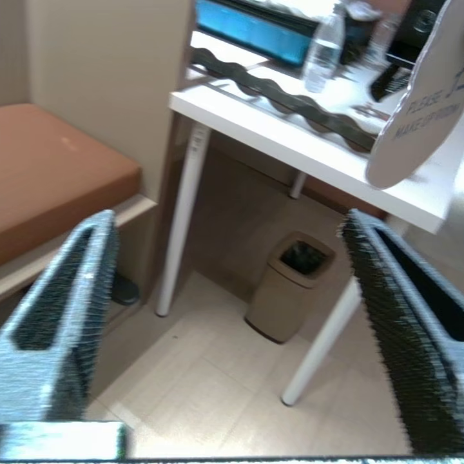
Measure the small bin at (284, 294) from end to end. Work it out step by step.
Real size: about 35.0 cm
Endpoints: (265, 336), (311, 237)
Size in the image = sqrt((311 - 265)^2 + (336 - 237)^2) = 109 px
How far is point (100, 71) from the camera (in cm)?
99.3
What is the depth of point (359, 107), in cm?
92.2
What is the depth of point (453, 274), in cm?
188.1
